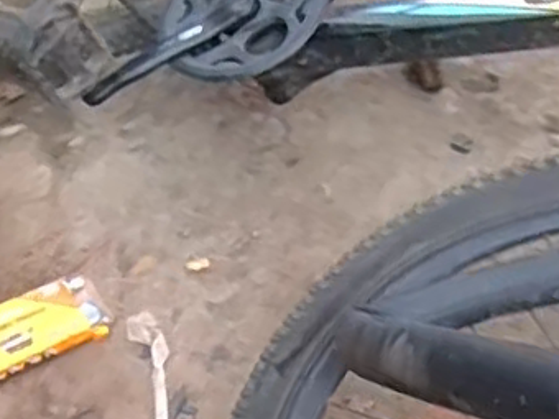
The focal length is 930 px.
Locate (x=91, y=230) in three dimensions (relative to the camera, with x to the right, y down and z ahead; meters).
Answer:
(-0.204, 0.023, 0.995)

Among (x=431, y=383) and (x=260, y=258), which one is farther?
(x=260, y=258)

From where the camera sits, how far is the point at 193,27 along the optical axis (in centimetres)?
95.5

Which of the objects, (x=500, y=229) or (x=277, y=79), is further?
(x=277, y=79)

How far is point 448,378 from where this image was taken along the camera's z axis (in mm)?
466

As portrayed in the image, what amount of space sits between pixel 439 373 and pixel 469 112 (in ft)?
2.24

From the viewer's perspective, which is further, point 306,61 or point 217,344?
point 306,61

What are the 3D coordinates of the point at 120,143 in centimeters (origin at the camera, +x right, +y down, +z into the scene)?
(-18.7, -7.8, 109.5)

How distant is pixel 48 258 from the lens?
0.96 m

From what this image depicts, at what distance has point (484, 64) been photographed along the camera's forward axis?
45.51 inches

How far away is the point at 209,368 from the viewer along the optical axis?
2.851 ft

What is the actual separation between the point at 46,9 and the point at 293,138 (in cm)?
35.9

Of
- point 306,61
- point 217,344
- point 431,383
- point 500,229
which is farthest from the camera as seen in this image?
point 306,61

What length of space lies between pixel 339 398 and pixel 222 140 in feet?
1.25

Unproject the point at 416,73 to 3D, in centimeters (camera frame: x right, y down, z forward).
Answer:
(16.2, -16.1, 113.3)

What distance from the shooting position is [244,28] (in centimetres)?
94.4

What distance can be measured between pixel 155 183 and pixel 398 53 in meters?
0.30

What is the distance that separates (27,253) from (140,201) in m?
0.14

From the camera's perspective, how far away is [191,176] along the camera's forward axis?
105.8 cm

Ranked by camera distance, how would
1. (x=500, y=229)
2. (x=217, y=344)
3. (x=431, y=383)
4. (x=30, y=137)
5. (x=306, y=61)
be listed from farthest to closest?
1. (x=30, y=137)
2. (x=306, y=61)
3. (x=217, y=344)
4. (x=500, y=229)
5. (x=431, y=383)

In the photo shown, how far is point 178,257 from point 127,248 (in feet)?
0.18

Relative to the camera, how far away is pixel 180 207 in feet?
3.35

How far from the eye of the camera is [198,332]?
898 mm
